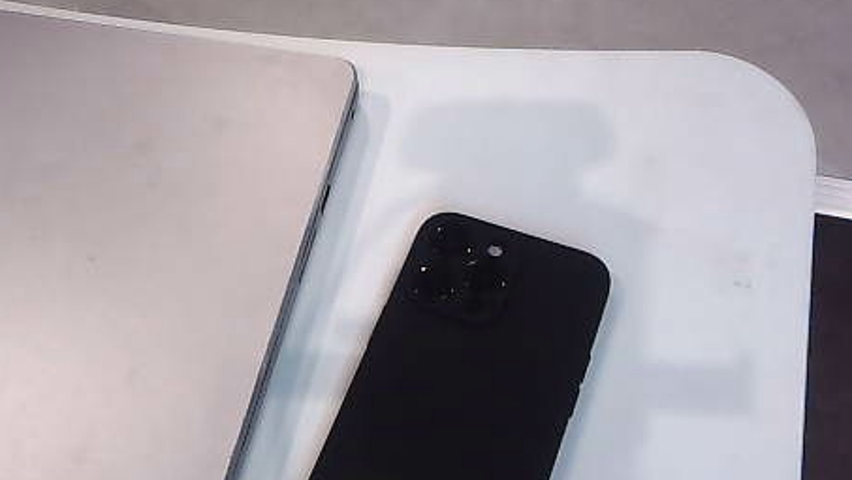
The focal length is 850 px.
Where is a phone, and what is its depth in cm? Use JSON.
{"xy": [476, 437], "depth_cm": 31.0}
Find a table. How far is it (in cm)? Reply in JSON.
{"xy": [674, 202], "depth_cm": 35.8}
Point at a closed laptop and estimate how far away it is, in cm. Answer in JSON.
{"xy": [32, 298], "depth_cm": 34.3}
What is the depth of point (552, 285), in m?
0.335
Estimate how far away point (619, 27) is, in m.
1.262
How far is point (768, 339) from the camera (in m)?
0.328
